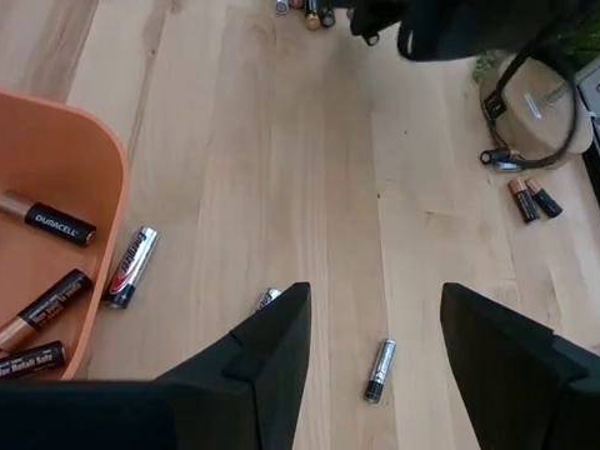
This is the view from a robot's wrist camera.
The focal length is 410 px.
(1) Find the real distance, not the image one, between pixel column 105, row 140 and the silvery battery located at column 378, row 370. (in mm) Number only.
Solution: 211
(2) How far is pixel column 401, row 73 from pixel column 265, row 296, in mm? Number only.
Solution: 284
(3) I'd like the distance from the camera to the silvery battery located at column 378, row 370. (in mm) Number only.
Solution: 269
